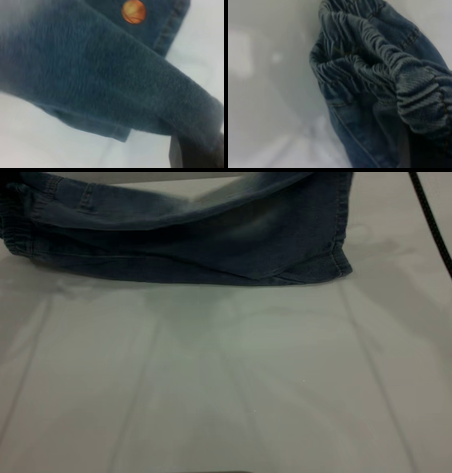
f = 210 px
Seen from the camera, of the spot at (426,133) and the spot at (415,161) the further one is the spot at (426,133).
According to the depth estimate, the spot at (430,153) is 9 cm from the camera.
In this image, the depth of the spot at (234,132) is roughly 18 cm.
